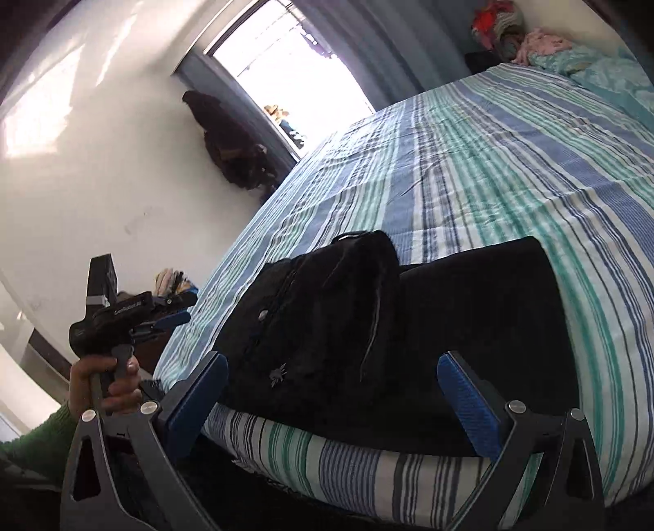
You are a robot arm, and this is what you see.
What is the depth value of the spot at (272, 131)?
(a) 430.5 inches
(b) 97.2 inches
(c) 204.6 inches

(b)

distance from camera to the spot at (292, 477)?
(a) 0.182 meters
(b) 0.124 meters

(a)

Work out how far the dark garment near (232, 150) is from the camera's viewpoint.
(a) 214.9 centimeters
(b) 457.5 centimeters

(a)

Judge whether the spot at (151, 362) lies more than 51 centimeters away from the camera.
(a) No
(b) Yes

(b)

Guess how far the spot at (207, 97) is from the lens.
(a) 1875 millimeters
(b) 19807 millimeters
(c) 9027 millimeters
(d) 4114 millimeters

(a)

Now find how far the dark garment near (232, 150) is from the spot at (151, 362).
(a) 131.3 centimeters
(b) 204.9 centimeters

(b)

